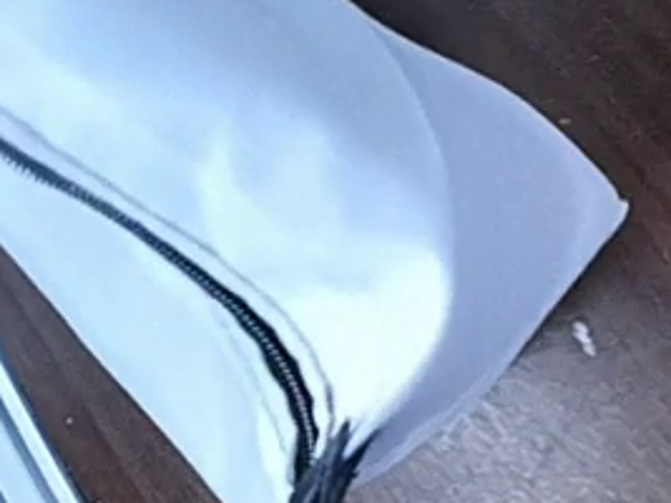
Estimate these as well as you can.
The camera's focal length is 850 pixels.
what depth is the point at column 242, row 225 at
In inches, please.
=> 4
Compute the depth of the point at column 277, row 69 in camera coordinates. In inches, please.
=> 5
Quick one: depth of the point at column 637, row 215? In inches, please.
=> 8
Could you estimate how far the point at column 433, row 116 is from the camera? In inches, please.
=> 5
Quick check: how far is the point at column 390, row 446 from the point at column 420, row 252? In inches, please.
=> 1
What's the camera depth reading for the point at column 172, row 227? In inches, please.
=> 4
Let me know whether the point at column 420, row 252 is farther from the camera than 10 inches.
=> no
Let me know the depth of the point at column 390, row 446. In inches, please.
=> 4
